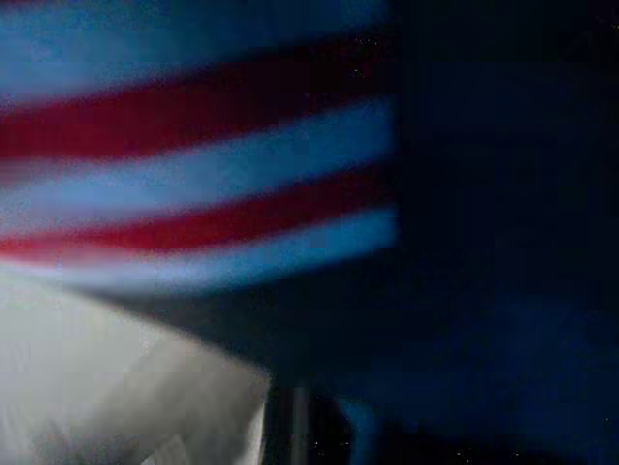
**Need depth of point x=24, y=178 from the camera. Don't use digits.**
Seventy-seven millimetres

**Point x=163, y=261 is how far from the camera? Don't use digits.**
Seventy-seven millimetres

**Give the 3D distance separating point x=228, y=270 and point x=24, y=178. Don't use digits.**
Forty-five millimetres

**Quick sanity check: point x=155, y=275 more than 40 millimetres out from the camera? Return a boolean.**
True

**From where this photo was taken, how far away is point x=32, y=202? Don't use digits.**
Seventy-nine millimetres

**Distance, point x=155, y=275 to point x=32, y=202? Don't use digits.**
Twenty-nine millimetres

**What distance is point x=63, y=91 from the camera at? Don't use digits.**
Seventy-one millimetres

